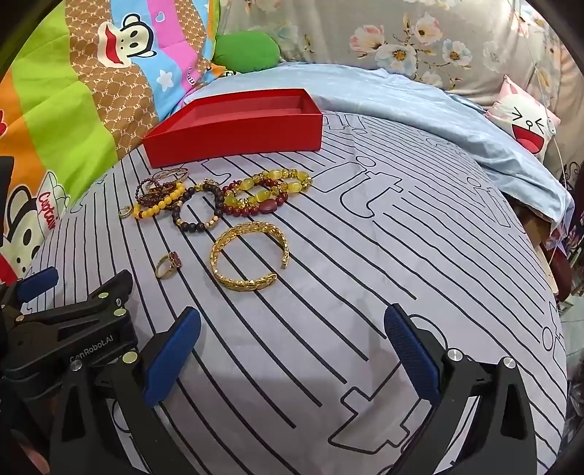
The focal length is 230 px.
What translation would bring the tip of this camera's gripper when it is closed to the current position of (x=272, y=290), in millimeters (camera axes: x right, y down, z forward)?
(-14, -7, 17)

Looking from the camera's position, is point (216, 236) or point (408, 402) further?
point (216, 236)

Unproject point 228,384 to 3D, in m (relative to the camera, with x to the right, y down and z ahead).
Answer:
(-0.035, 0.076, 0.104)

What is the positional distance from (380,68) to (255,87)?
84.7 cm

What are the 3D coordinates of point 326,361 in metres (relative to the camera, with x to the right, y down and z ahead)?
(0.019, 0.064, 0.114)

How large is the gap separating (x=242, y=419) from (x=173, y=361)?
49 millimetres

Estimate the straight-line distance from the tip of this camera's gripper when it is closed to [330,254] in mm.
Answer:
54

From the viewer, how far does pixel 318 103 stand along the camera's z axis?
0.416 m

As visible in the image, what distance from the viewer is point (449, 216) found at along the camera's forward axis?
0.192 metres

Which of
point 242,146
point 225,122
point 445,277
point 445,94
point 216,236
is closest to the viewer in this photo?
point 445,277

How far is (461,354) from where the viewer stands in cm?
6.0

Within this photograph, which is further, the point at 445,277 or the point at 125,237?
the point at 125,237

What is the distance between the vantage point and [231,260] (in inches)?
6.39

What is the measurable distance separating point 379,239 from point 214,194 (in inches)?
6.06

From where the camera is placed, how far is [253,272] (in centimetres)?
15.5

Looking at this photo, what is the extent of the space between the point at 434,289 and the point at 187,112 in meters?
0.485

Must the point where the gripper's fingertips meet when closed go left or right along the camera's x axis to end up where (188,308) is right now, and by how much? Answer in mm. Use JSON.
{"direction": "left", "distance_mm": 56}

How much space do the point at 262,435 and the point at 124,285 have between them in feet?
0.418

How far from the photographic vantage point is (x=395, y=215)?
19.2 centimetres

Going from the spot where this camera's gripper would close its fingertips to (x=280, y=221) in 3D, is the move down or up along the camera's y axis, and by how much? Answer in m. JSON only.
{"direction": "up", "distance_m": 0.057}

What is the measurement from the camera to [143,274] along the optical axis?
0.152 meters

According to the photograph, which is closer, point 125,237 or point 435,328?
point 435,328

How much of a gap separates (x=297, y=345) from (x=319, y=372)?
2.1 cm

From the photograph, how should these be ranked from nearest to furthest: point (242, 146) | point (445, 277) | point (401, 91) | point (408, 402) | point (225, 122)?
1. point (408, 402)
2. point (445, 277)
3. point (225, 122)
4. point (242, 146)
5. point (401, 91)

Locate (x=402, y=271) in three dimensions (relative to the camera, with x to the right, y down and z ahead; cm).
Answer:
(8.0, 1.9, 15.1)

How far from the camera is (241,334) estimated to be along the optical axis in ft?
0.411

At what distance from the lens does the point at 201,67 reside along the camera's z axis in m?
0.524
